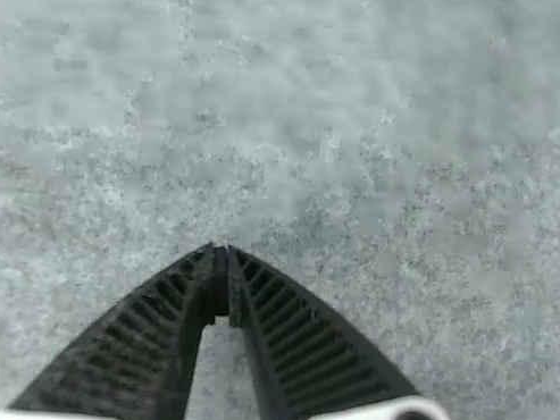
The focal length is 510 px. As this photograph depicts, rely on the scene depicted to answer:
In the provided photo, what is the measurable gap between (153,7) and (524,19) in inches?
4.15

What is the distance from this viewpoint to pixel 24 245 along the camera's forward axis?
0.133m

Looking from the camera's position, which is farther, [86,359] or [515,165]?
[515,165]

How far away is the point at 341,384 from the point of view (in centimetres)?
8.9

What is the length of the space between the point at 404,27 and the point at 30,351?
0.439ft

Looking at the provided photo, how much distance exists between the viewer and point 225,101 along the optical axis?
0.460 feet

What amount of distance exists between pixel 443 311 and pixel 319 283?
0.036m

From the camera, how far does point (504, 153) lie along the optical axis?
14.9cm

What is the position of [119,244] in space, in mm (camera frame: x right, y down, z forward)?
(-43, 9, 136)

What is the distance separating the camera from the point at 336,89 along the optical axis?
144 mm

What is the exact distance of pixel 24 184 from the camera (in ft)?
0.438

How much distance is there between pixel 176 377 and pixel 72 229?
0.197 feet

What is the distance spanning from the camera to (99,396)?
84mm

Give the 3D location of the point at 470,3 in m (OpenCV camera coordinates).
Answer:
(0.055, -0.059, 0.148)

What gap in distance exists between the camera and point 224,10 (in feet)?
0.460

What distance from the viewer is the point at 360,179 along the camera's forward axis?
144mm

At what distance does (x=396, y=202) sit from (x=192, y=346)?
0.071m

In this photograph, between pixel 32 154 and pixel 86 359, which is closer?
pixel 86 359

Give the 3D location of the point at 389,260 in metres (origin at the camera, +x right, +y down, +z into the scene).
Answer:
(0.030, 0.014, 0.145)

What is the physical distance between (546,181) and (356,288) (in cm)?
6.3
